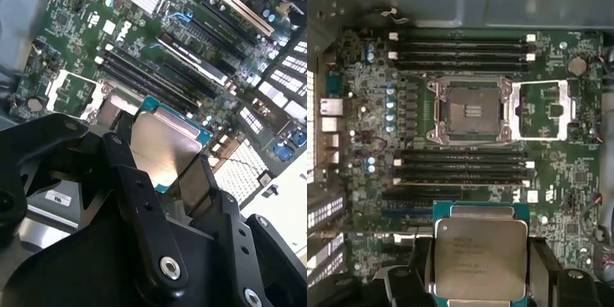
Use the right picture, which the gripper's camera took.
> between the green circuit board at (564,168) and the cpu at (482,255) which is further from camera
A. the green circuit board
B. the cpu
A
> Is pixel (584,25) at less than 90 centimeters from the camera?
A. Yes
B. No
A
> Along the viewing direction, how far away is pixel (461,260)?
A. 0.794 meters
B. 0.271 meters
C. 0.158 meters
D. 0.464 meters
C
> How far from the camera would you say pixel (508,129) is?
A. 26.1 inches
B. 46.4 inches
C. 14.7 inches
C
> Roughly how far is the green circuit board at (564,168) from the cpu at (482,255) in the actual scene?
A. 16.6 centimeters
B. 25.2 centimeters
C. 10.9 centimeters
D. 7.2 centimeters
B
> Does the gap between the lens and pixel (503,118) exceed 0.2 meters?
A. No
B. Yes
B
